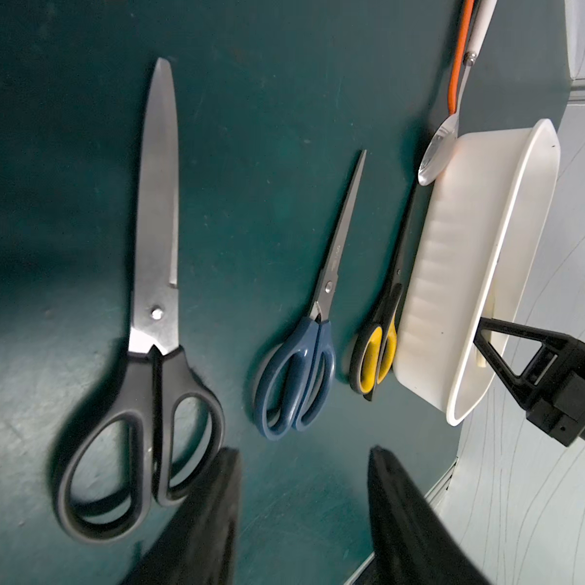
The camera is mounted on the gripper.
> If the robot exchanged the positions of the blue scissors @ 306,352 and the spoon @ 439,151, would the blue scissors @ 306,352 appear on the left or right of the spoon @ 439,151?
right
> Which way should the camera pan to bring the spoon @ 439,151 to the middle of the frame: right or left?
right
